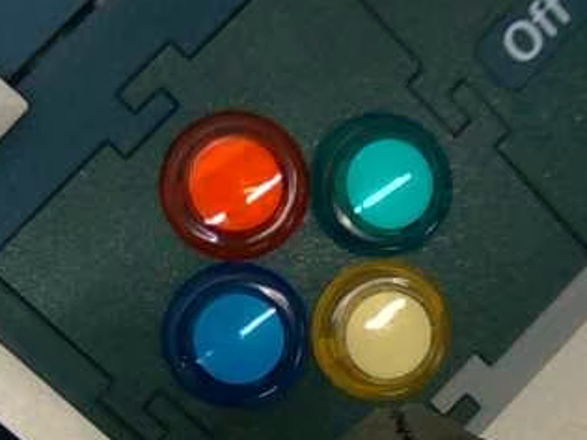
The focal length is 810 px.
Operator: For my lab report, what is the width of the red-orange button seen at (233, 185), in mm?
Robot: 32 millimeters
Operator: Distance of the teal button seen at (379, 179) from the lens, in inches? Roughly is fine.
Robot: 7 inches
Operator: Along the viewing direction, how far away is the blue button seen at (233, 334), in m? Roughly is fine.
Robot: 0.17 meters
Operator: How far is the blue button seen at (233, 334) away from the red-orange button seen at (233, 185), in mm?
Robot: 32 millimeters
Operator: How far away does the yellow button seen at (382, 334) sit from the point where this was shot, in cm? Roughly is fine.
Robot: 18 centimeters
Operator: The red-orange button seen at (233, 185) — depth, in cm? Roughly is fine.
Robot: 17 centimeters
